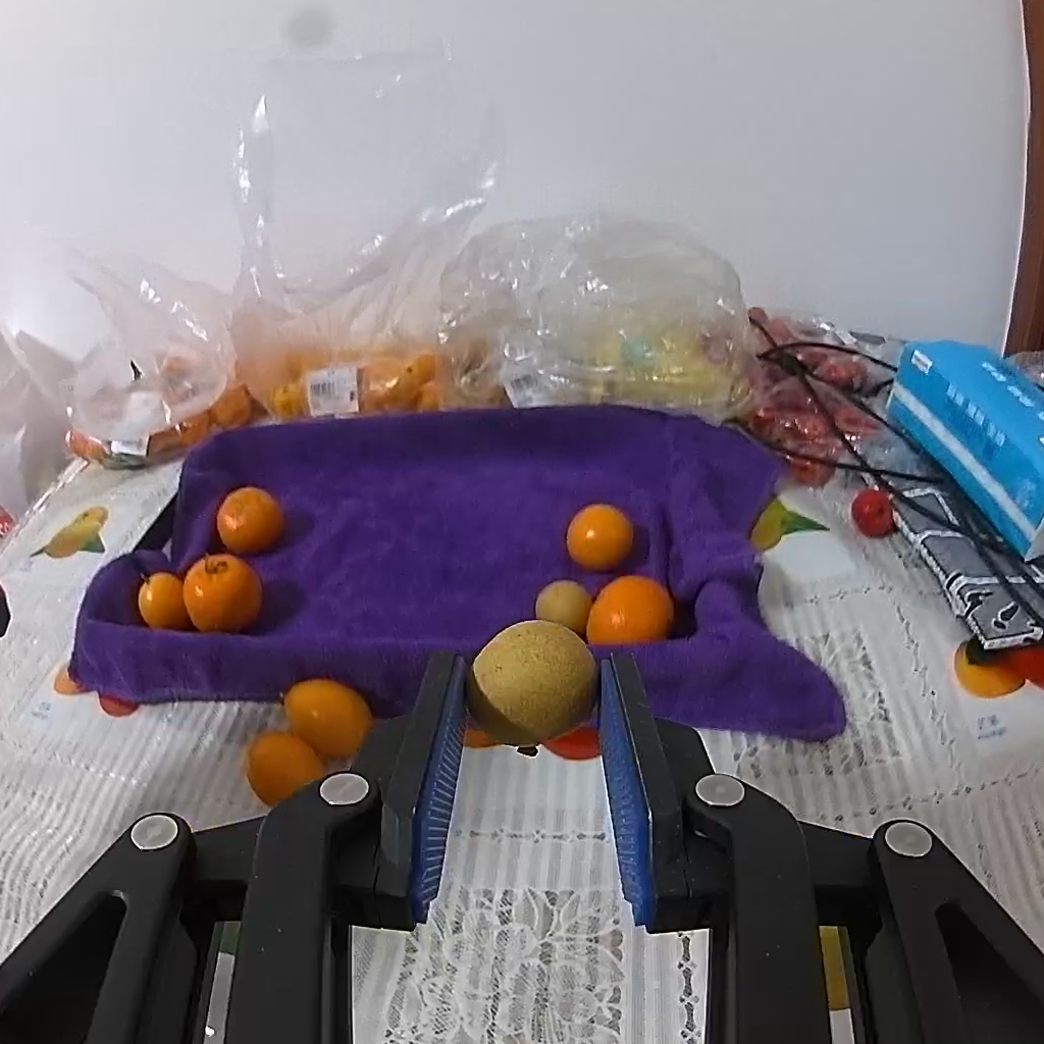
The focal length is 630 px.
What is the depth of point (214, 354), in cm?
38.8
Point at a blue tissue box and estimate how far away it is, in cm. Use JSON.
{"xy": [1005, 439], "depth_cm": 27.9}
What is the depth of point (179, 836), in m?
0.06
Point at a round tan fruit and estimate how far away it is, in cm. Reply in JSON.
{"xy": [530, 680], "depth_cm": 11.2}
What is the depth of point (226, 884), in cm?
6.3
